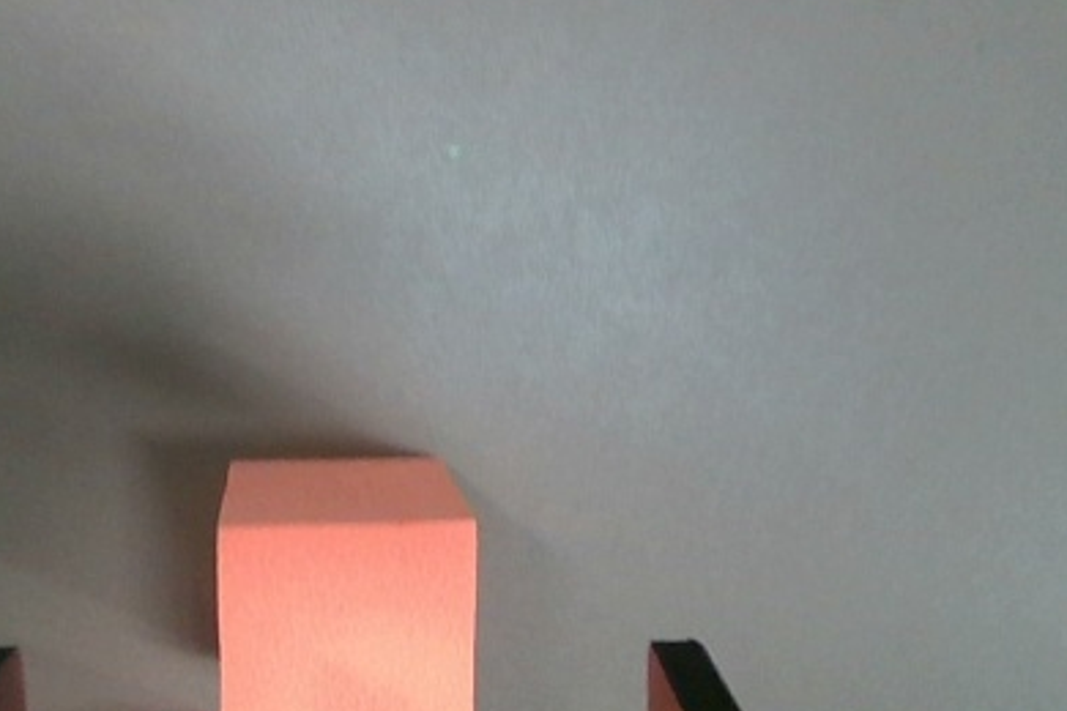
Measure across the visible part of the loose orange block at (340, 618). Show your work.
True size ≈ 6.0 cm
Opposite edges: (217, 618), (477, 618)
Size in the image = 477 - 217 = 260 px
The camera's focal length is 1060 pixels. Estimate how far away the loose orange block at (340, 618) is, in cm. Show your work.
Depth = focal length * true size / size in the image = 1060 * 6.0 / 260 = 24.5 cm
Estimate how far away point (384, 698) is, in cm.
24.9
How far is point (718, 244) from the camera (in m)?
0.303
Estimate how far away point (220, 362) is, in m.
0.293
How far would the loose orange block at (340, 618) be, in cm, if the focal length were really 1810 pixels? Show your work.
Depth = focal length * true size / size in the image = 1810 * 6.0 / 260 = 41.8 cm
